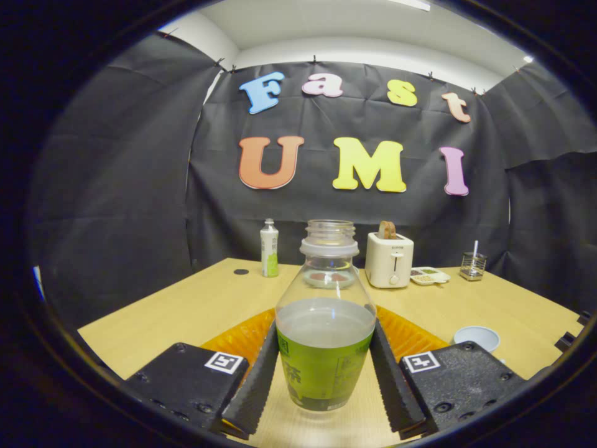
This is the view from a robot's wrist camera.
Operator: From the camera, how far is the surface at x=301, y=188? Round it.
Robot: 88 cm
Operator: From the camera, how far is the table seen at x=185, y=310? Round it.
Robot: 34 cm
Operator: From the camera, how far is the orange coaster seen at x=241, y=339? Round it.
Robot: 9 cm
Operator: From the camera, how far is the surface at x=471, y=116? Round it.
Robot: 72 cm
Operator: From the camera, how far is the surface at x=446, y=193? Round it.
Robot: 77 cm
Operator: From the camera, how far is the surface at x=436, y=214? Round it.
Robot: 79 cm
